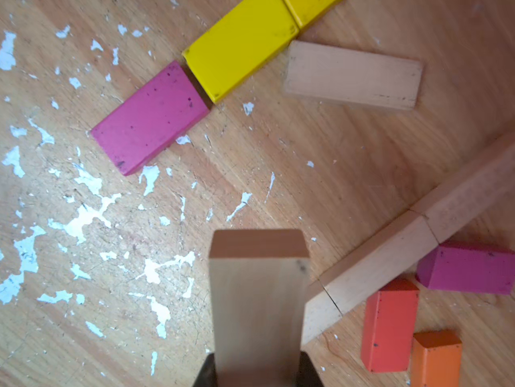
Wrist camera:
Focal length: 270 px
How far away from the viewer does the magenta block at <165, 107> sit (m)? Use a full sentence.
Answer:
The magenta block at <165, 107> is at a depth of 0.15 meters.
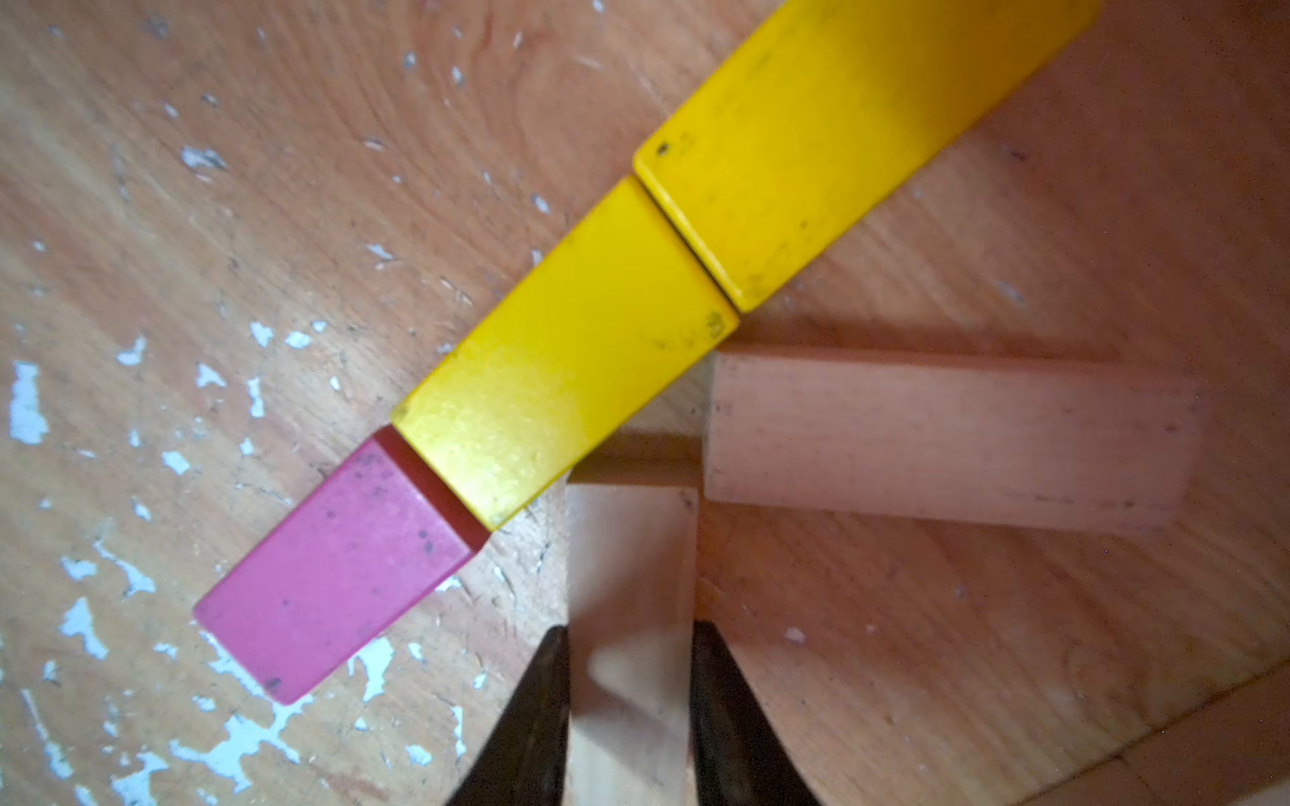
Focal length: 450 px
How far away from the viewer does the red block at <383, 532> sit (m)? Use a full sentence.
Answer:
The red block at <383, 532> is at a depth of 0.08 meters.
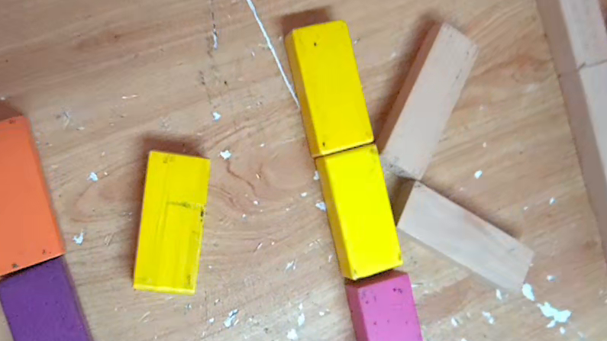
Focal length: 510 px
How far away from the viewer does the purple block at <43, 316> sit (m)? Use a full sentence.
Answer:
The purple block at <43, 316> is at a depth of 0.22 meters.
